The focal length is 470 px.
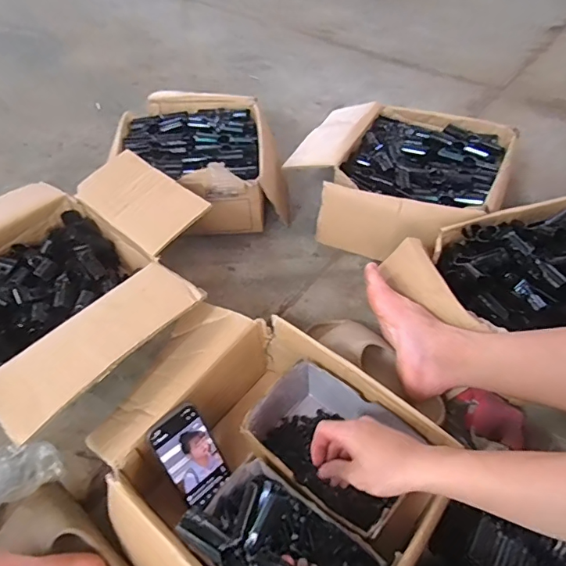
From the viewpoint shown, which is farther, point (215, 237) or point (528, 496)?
point (215, 237)

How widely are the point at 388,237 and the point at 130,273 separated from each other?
20.05 inches

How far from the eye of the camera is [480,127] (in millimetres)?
1037

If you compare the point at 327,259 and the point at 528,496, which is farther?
the point at 327,259

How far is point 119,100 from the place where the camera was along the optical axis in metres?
1.392

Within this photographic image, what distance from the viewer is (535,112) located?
4.231 feet

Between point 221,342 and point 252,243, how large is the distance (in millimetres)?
369

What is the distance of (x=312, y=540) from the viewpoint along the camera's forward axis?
1.750 ft

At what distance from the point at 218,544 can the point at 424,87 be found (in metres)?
1.389

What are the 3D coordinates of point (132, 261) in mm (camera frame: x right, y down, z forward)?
(-292, -42, 908)

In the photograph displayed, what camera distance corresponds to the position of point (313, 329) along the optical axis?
787 millimetres

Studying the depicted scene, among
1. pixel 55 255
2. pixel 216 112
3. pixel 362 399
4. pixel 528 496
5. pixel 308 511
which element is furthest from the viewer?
pixel 216 112

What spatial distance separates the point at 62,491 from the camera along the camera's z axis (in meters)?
0.621

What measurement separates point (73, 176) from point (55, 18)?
1.120 metres

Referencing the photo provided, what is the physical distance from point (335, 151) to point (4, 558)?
0.895m

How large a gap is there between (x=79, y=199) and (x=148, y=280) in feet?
0.953

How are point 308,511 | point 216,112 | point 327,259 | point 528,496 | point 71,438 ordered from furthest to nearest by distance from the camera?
point 216,112
point 327,259
point 71,438
point 308,511
point 528,496

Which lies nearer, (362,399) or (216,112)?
(362,399)

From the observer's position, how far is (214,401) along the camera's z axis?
64.4 cm

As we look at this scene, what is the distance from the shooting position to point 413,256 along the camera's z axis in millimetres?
775

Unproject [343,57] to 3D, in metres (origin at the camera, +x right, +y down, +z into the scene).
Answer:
(0.204, -0.760, 1.579)

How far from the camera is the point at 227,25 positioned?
1.729 m

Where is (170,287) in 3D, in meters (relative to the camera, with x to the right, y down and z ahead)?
(-0.168, 0.006, 0.703)
